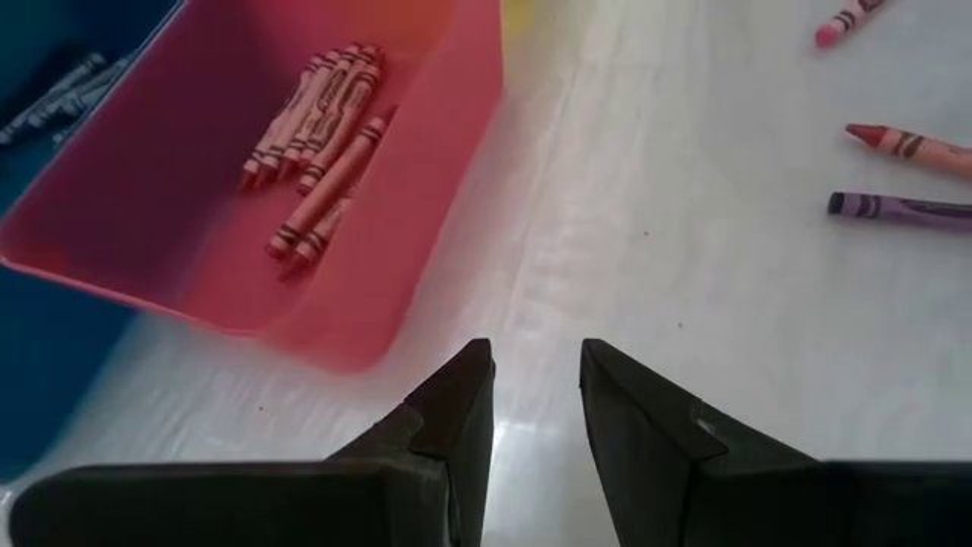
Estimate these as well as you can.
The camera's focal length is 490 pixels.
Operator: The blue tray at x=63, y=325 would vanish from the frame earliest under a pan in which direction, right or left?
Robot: right
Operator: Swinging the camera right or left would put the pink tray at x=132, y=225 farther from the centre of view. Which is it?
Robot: right
